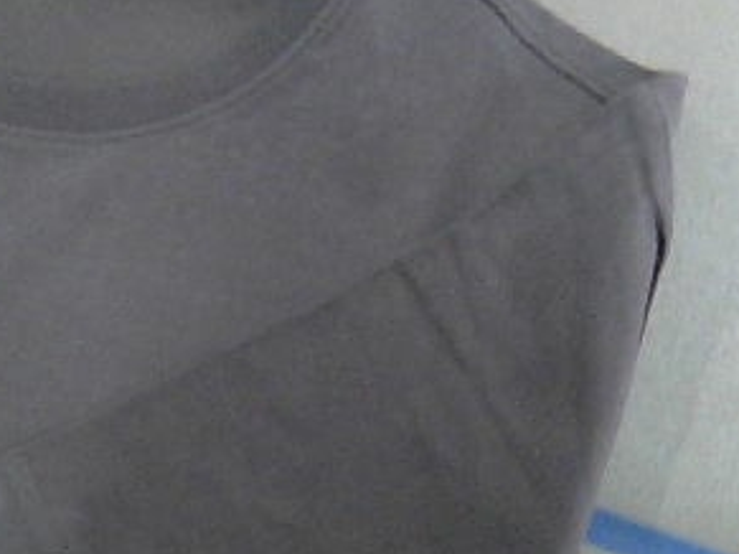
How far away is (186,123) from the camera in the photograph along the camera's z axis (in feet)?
1.150

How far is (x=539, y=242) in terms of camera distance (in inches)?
12.98

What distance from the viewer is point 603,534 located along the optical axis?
298 mm

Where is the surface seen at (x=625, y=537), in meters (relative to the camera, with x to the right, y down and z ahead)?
(0.065, 0.066, 0.297)

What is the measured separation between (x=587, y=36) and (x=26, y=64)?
16.9cm

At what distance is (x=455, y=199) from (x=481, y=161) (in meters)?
0.014

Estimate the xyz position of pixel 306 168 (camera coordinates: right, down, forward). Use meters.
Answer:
(-0.018, -0.031, 0.342)

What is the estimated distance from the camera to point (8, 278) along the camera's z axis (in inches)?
13.02

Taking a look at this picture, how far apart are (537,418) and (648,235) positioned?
64 mm

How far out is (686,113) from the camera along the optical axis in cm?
34.9

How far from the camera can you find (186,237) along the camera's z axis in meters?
0.334

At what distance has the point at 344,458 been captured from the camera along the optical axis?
0.304 meters

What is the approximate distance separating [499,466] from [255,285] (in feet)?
0.274

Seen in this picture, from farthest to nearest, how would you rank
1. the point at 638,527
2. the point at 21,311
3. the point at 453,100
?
1. the point at 453,100
2. the point at 21,311
3. the point at 638,527

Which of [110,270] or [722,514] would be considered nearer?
[722,514]

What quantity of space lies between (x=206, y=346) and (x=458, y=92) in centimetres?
10.5

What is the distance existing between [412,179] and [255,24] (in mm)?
73

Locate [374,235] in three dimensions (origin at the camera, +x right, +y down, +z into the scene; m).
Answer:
(0.001, -0.012, 0.331)

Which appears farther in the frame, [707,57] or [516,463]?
[707,57]

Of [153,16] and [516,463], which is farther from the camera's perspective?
[153,16]

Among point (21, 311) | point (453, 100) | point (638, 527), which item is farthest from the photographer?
point (453, 100)

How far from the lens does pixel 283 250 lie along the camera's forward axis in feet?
1.085

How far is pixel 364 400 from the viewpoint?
311 millimetres
